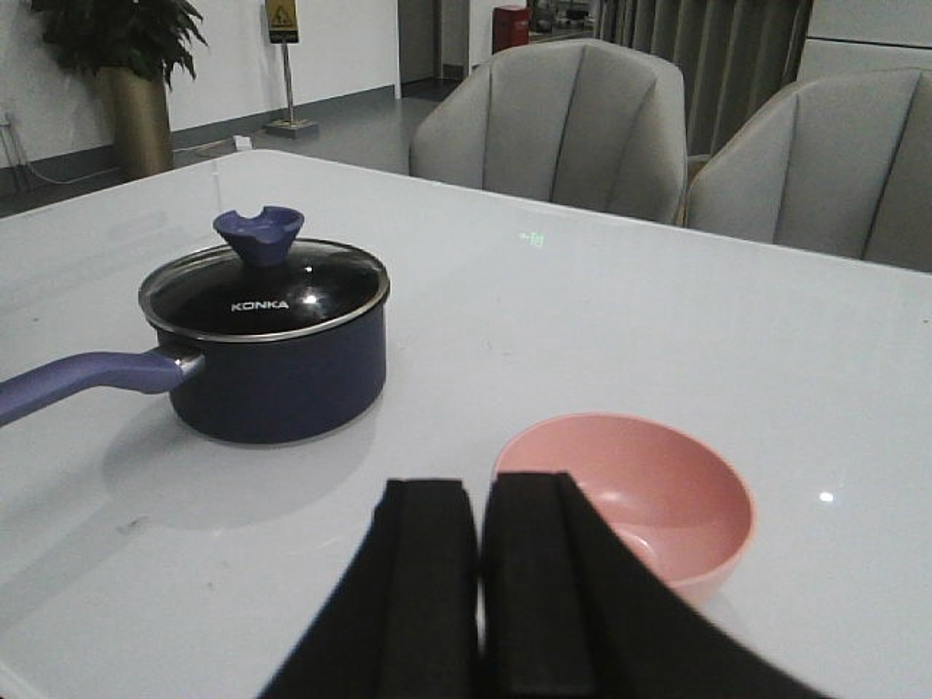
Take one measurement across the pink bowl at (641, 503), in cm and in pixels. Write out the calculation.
Physical span ≈ 13.0 cm
Opposite edges: (544, 421), (742, 552)
Span in the image = √((742 − 544)² + (552 − 421)²) = 237 px
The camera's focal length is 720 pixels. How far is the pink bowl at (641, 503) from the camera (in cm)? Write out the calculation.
Depth = focal length × physical span ÷ span in the image = 720 × 13.0 ÷ 237 = 39.5 cm
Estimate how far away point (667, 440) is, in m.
0.423
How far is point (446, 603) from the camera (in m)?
0.084
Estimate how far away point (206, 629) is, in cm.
36.5
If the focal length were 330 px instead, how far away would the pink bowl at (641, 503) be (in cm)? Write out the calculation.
Depth = focal length × physical span ÷ span in the image = 330 × 13.0 ÷ 237 = 18.1 cm
